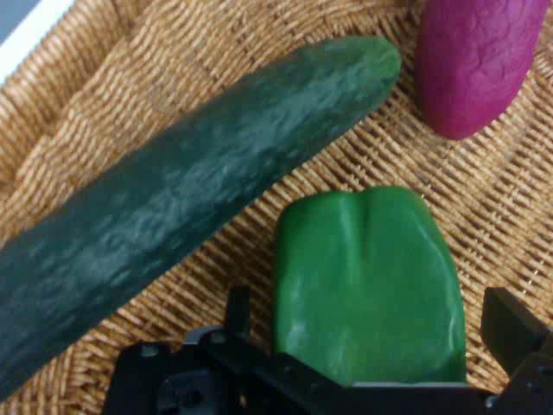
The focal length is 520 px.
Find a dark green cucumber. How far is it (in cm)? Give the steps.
Pixel: (189, 203)
Edges: (138, 148), (207, 237)
Size in pixels = sqrt((207 - 138)^2 + (237 - 148)^2) = 113 px
True size ≈ 3.5 cm
Distance from the camera = focal length * true size / size in pixels = 520 * 3.5 / 113 = 16.1 cm
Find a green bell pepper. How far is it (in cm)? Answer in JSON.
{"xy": [366, 277], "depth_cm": 16.0}
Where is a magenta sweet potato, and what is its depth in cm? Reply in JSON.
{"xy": [474, 65], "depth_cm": 19.6}
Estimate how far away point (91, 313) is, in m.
0.147
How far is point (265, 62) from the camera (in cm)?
23.1
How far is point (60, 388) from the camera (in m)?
0.197
